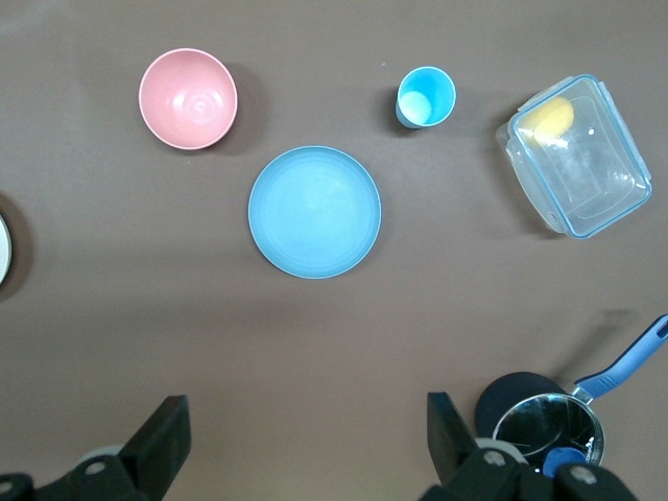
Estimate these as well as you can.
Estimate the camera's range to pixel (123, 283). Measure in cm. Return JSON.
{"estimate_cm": 63.4}

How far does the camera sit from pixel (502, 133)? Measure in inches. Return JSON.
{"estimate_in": 23.6}

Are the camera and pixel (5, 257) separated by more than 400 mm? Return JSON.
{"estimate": true}

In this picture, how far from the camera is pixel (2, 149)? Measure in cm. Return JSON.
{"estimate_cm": 60.7}

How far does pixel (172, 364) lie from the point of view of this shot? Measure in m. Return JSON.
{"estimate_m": 0.650}

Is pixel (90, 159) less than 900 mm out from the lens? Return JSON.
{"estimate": true}

